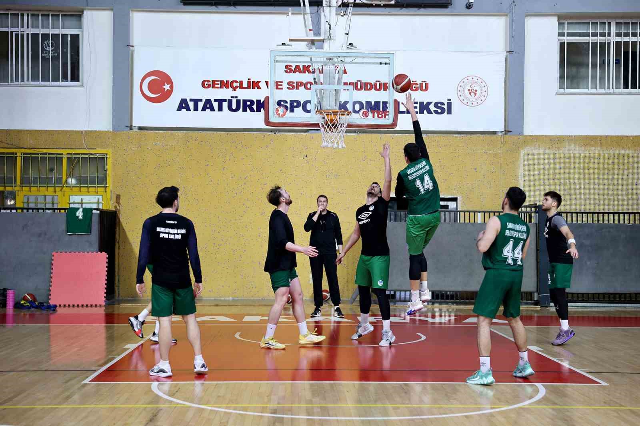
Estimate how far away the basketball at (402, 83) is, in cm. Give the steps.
Opposite edges: (401, 73), (401, 93)
True size ≈ 27.6 cm
Apparent size = 93 - 73 = 20 px
Focal length ≈ 620 px
Distance from the camera = focal length · true size / apparent size = 620 · 27.6 / 20 = 855.6 cm
